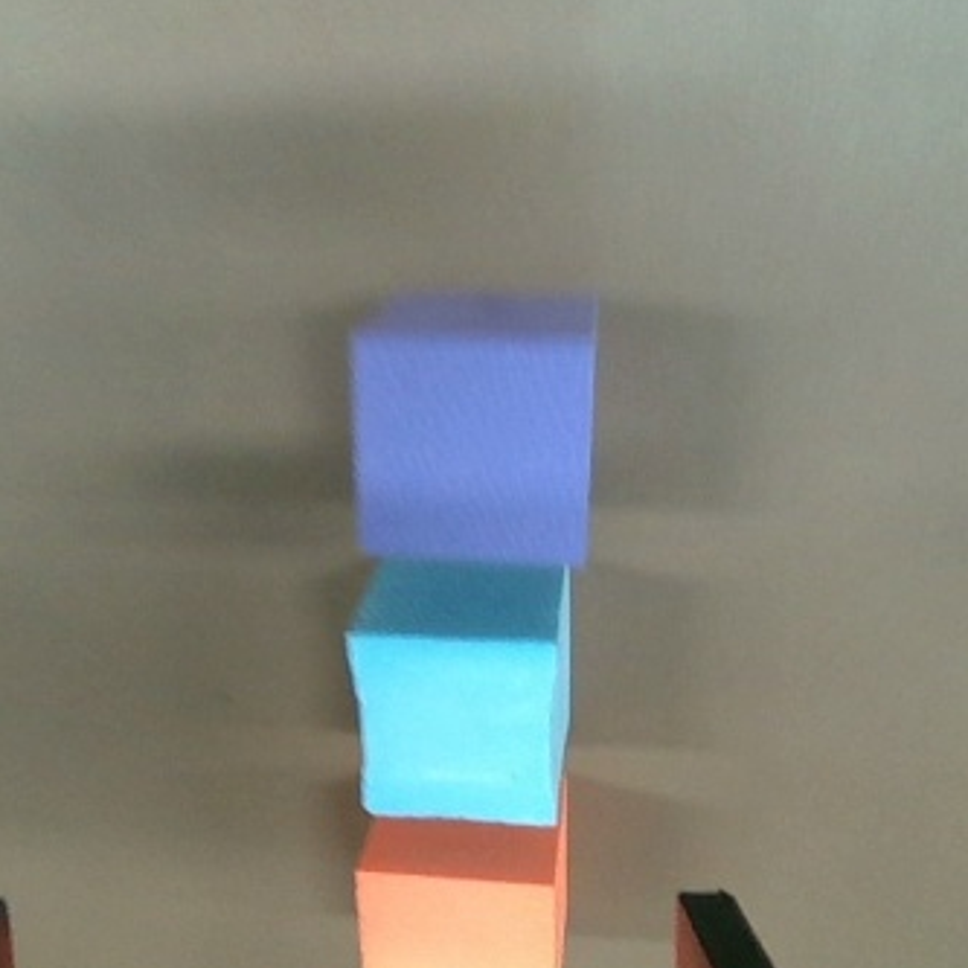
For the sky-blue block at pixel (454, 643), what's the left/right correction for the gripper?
right: 21 millimetres
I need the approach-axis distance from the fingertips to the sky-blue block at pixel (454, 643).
approximately 134 millimetres
